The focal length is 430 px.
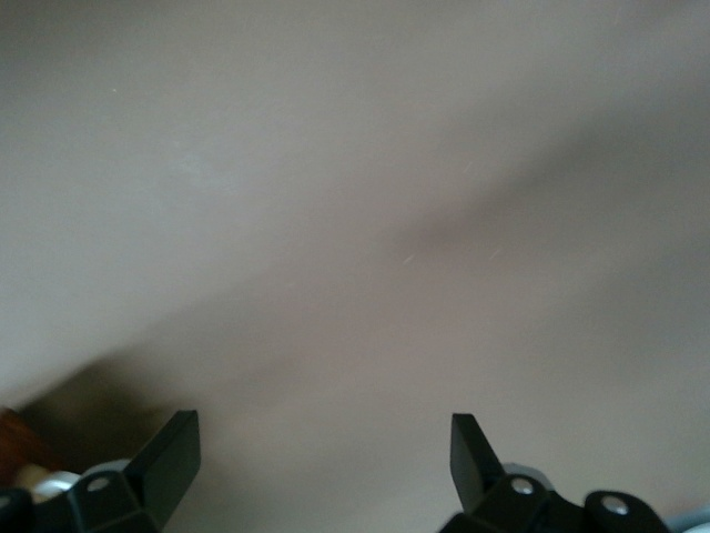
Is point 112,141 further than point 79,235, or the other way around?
point 79,235

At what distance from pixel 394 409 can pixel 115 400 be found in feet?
1.130

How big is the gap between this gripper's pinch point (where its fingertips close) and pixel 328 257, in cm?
30.1

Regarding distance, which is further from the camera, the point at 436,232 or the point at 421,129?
the point at 436,232

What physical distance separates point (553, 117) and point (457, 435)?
1.180 ft

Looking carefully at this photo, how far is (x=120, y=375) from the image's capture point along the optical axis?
51.7 cm

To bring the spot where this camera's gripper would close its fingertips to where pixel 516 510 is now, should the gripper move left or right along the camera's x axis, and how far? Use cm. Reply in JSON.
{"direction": "right", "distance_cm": 4.7}

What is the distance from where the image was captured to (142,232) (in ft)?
1.498

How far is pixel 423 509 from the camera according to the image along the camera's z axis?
561 mm

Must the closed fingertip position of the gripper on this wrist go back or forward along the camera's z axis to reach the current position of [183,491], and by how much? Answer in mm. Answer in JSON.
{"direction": "back", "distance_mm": 29}

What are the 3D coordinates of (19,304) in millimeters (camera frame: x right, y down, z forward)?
(-391, 42, 491)

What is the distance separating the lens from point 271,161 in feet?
1.398

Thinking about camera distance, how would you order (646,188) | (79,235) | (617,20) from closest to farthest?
(617,20) → (646,188) → (79,235)

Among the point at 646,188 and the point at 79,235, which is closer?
the point at 646,188

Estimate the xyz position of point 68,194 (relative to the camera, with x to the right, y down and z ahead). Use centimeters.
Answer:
(-30.4, -7.7, 44.7)

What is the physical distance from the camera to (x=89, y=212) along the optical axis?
45.2 centimetres

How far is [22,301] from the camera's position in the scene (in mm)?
490

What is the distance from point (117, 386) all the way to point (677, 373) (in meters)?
0.656

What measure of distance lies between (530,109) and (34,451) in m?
0.591

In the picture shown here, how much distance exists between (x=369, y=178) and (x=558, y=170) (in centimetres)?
18.3

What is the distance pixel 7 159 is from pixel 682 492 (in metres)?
0.864

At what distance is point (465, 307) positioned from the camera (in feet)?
1.527

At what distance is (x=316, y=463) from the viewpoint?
0.545 metres

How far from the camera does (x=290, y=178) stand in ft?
1.412

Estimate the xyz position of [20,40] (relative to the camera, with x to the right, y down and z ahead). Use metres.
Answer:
(-0.317, -0.214, 0.401)

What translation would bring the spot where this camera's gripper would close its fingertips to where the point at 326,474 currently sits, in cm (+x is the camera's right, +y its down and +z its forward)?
(-2.9, 20.5, 38.5)

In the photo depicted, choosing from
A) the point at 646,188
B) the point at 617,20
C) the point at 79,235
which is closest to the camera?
the point at 617,20
